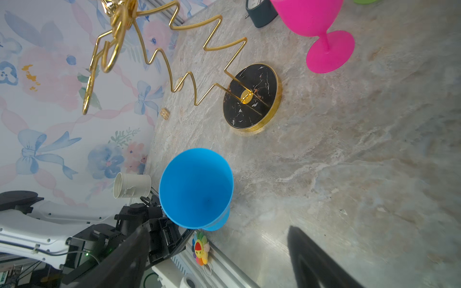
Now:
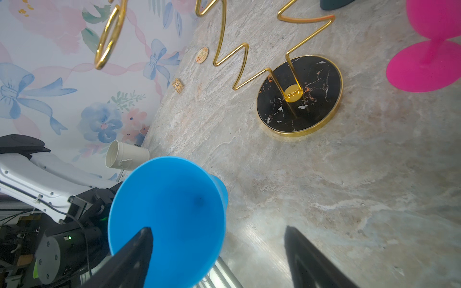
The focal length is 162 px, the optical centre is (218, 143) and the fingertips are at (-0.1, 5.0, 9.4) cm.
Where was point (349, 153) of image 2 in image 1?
[294, 131]
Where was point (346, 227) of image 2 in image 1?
[303, 190]
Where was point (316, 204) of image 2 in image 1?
[279, 179]
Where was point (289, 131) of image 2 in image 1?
[249, 126]
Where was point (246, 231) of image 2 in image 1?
[234, 219]
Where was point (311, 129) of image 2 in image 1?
[264, 120]
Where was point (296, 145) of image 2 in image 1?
[257, 136]
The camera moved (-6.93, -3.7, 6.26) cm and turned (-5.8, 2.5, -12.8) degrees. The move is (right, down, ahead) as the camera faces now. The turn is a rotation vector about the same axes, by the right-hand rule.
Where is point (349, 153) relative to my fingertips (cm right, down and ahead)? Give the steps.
Same point in image 1: (294, 131)
Lens distortion: small
Without the rotation = (294, 131) rotated by (5.8, -2.5, 12.8) degrees = (289, 131)
Parallax in x = 289 - 349 = -60 px
Pixels from centre = 289 - 218 = 71 px
Depth = (focal length · move right - pixels from centre · move ahead) / parallax = (162 · (-6.93) - 71 · 6.26) / (-60) = (-1122.66 - 444.46) / (-60) = -1567.12 / (-60) = 26.1 cm
Right of the camera ≈ 21.4 cm
Down from the camera ≈ 1.5 cm
From the fingertips = (right, down, depth) - fingertips = (21.4, 1.5, 26.1) - (-0.1, 5.0, 9.4) = (21.5, -3.5, 16.7) cm
Is that point where the fingertips would close? no
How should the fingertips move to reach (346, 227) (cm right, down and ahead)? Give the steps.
Same point in image 1: (303, 190)
Lens distortion: small
Without the rotation = (303, 190) rotated by (5.8, -2.5, 12.8) degrees = (282, 188)
Parallax in x = 282 - 346 = -64 px
Pixels from centre = 282 - 218 = 64 px
Depth = (focal length · move right - pixels from centre · move ahead) / parallax = (162 · (-6.93) - 64 · 6.26) / (-64) = (-1122.66 - 400.64) / (-64) = -1523.3 / (-64) = 23.8 cm
Right of the camera ≈ 19.0 cm
Down from the camera ≈ 11.6 cm
From the fingertips = (right, down, depth) - fingertips = (19.0, 11.6, 23.8) - (-0.1, 5.0, 9.4) = (19.1, 6.6, 14.4) cm
Is that point where the fingertips would close? no
